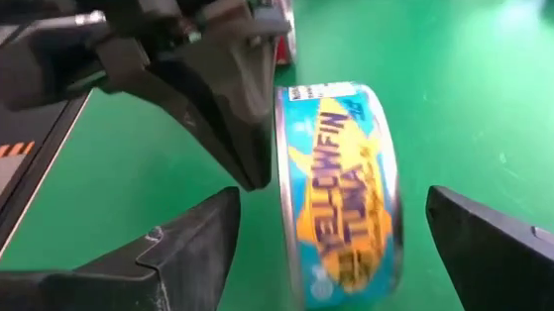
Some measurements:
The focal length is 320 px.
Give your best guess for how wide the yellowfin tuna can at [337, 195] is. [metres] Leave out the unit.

0.036

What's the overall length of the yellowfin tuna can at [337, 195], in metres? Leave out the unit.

0.074

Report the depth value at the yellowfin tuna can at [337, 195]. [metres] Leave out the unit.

0.098

